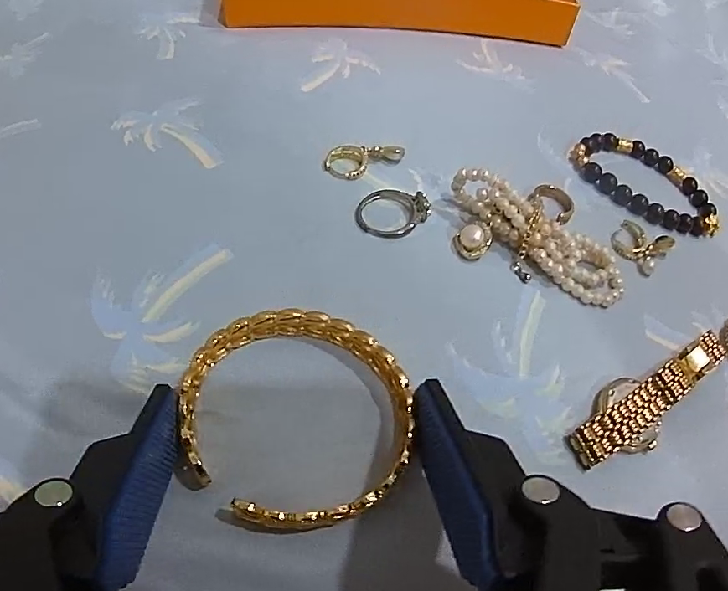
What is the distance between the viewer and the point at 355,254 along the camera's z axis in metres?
0.163

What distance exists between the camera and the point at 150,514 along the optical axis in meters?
0.089

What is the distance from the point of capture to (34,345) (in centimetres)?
12.8

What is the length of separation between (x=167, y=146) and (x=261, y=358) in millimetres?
102

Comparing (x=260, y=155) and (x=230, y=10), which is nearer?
(x=260, y=155)

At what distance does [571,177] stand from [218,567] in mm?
190

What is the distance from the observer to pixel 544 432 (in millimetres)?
133

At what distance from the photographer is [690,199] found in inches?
8.08

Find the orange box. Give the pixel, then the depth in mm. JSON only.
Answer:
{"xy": [397, 7], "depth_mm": 250}

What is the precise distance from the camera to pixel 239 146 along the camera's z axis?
0.618ft

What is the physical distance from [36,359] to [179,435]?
0.052 meters

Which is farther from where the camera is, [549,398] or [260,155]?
[260,155]

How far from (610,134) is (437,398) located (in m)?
0.170

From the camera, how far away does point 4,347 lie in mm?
125

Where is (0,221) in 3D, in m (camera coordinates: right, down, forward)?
(-0.132, -0.025, 0.153)

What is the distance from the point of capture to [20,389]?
0.392 feet

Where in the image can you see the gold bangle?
(293, 374)

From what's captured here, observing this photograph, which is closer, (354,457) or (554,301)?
(354,457)

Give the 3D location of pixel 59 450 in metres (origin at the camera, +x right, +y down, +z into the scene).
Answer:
(-0.077, 0.042, 0.112)
